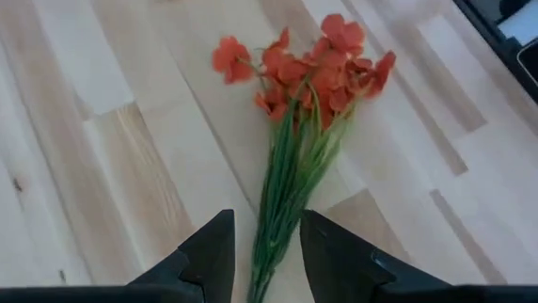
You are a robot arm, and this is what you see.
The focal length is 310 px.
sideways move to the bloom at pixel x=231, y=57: left: 1.8 cm
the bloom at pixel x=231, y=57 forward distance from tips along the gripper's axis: 17.9 cm
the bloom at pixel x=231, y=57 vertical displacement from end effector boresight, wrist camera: up: 5.9 cm
